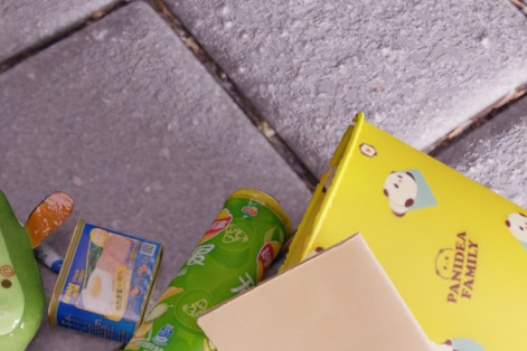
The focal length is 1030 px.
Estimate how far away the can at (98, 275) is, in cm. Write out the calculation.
Endpoints: (122, 232), (92, 335)
Actual size ≈ 9.9 cm
Apparent size = √((122 - 92)² + (335 - 232)²) = 107 px
Distance from the camera = focal length × actual size / apparent size = 1030 × 9.9 / 107 = 95.3 cm
